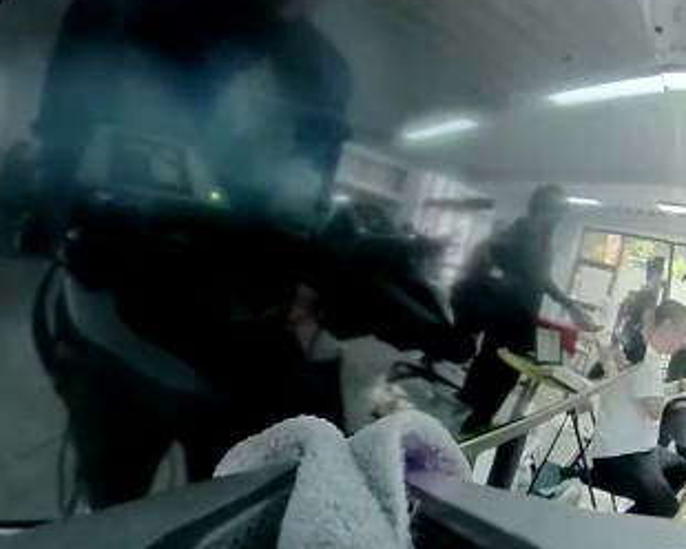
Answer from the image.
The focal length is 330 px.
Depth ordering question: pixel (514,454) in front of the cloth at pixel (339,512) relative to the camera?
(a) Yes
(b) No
(b) No
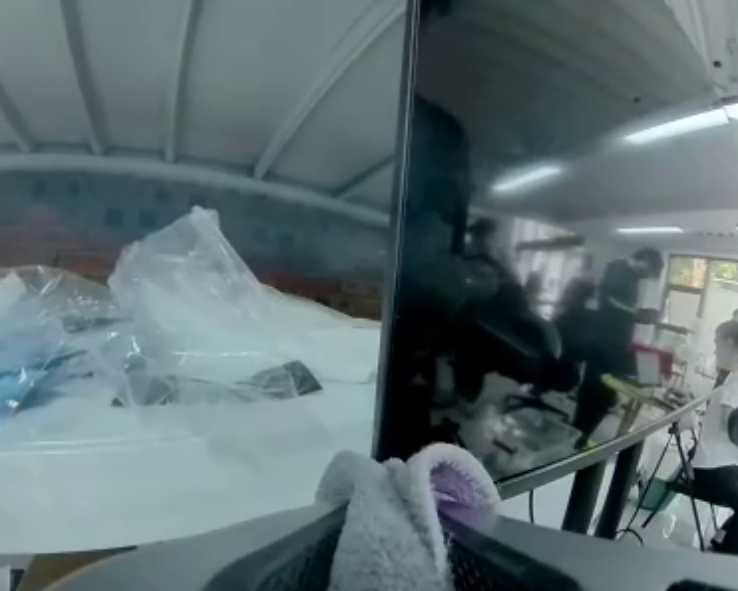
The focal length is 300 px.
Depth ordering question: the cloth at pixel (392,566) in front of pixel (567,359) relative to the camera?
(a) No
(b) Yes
(b) Yes
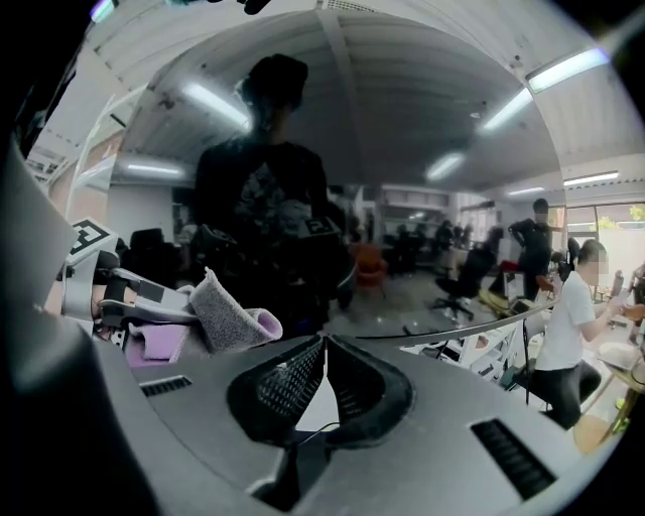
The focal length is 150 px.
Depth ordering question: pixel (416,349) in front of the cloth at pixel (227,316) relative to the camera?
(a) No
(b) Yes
(a) No
